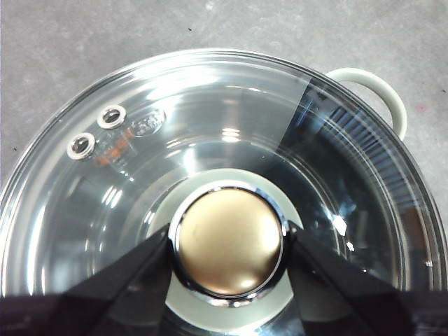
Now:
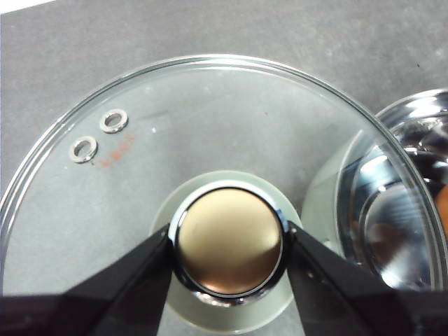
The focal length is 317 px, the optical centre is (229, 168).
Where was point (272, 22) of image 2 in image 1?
[7, 28]
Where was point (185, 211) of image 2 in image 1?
moved
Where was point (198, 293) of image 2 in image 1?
moved
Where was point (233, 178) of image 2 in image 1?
moved
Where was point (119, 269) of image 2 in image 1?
on the gripper
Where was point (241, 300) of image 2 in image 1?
moved
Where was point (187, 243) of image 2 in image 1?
moved
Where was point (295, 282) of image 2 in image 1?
on the gripper
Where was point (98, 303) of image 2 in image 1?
on the gripper
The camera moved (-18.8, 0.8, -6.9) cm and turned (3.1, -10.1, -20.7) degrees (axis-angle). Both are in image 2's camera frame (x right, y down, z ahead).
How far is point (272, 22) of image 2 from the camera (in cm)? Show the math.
Same point in image 1: (7, 28)
Lens distortion: small
Corrected for the turn = (7, 28) rotated by (-3.1, 10.1, 20.7) degrees = (137, 6)
Parallax in x = 137 - 272 = -135 px
Pixels from centre = 137 - 229 = -92 px
Depth = (focal length · move right - pixels from centre · move ahead) / parallax = (317 · (-18.8) - (-92) · (-6.9)) / (-135) = (-5959.6 - 634.8) / (-135) = -6594.4 / (-135) = 48.8 cm
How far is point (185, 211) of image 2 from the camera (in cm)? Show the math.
Same point in image 1: it moved, so can't triangulate
Estimated depth ≈ 11.3 cm
